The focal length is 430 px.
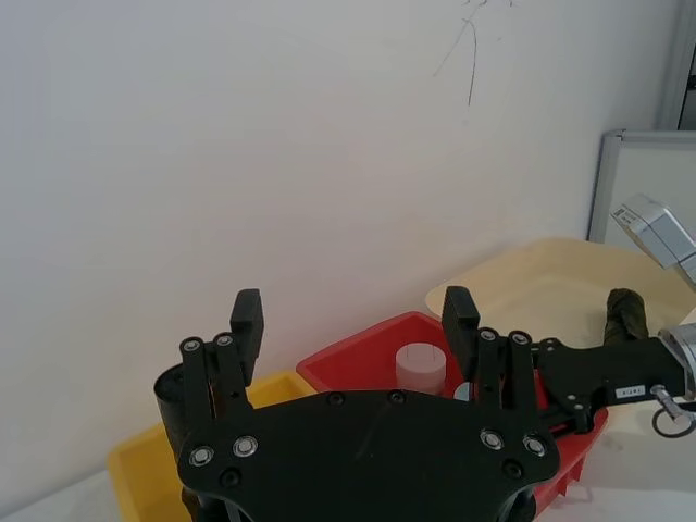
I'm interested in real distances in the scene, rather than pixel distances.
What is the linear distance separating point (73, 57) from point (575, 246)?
2.341 ft

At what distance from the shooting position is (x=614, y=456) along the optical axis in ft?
1.311

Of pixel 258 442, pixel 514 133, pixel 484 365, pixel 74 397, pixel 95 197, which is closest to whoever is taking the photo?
pixel 258 442

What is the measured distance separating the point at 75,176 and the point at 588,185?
911 millimetres

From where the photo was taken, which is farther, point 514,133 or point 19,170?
point 514,133

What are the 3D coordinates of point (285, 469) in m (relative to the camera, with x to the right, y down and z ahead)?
(-0.014, 0.046, 0.097)

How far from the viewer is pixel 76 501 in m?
0.398

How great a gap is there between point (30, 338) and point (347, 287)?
1.130 feet

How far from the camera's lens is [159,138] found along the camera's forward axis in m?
0.394

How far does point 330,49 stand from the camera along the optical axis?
1.541ft

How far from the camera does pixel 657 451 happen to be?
401 millimetres

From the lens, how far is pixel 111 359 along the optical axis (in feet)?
1.377

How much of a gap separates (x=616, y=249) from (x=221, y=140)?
0.598m

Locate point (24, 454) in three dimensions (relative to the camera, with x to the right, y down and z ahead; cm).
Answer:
(-30.2, 17.5, 39.6)

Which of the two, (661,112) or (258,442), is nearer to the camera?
(258,442)

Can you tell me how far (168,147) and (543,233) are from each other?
2.298 feet

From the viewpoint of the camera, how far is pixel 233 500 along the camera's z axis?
91 mm

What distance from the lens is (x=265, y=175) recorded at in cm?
46.5

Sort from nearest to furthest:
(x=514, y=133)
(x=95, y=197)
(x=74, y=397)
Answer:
(x=95, y=197), (x=74, y=397), (x=514, y=133)

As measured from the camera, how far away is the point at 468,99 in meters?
0.615

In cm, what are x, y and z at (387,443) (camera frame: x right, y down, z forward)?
(0.9, 4.2, 10.2)

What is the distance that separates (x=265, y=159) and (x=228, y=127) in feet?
0.165

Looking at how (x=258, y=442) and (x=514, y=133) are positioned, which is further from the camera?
(x=514, y=133)
